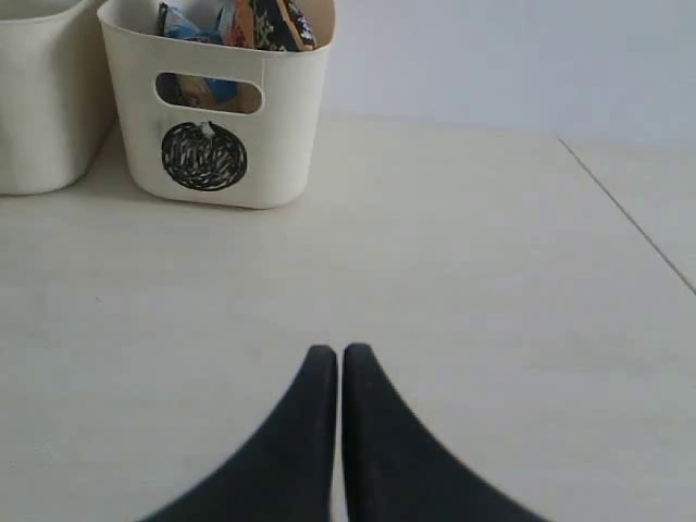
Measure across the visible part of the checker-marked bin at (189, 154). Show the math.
Real size ≈ 15.6 cm
Opposite edges: (117, 104), (319, 104)
Size in the image = 319 - 117 = 202 px
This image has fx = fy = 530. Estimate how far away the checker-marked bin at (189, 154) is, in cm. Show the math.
Depth = focal length × real size / size in the image = 530 × 15.6 / 202 = 40.9 cm
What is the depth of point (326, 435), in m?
0.080
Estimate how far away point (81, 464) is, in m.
0.272
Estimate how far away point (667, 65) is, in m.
0.646
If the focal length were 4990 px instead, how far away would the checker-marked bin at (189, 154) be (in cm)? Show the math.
Depth = focal length × real size / size in the image = 4990 × 15.6 / 202 = 385.4 cm
